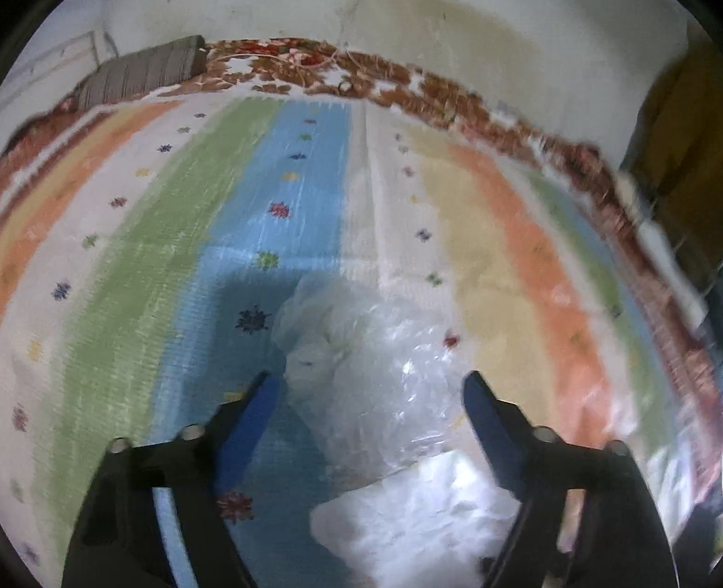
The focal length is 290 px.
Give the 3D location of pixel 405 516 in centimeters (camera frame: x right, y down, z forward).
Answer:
(2.1, 10.8, 10.8)

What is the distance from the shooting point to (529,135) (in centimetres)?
64.3

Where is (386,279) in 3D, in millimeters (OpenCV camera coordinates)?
(21, -12, 232)

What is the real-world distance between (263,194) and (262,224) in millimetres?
45

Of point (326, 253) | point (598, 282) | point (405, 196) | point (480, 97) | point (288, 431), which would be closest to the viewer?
point (288, 431)

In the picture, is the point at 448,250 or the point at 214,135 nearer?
the point at 448,250

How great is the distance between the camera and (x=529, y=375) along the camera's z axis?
0.696ft

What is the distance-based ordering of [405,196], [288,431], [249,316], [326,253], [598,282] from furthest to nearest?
[598,282], [405,196], [326,253], [249,316], [288,431]

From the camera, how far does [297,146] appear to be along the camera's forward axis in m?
0.335

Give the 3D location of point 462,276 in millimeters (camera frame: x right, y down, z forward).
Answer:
(95, -16, 259)

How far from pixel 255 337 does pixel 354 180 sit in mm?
215

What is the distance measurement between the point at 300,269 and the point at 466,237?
0.187m

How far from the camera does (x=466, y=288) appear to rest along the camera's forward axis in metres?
0.251

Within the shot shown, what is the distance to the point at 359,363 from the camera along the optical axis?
0.116 metres

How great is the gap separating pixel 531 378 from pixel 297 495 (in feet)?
0.673

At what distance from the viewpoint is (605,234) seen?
0.532 meters

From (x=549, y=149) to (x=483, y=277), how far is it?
28.66 inches

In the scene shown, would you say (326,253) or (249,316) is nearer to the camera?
(249,316)

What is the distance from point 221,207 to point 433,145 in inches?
14.73

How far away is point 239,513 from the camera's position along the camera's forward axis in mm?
110

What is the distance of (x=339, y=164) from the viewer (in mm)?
324

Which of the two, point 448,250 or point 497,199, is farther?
point 497,199

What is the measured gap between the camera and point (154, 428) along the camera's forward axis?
12.3cm
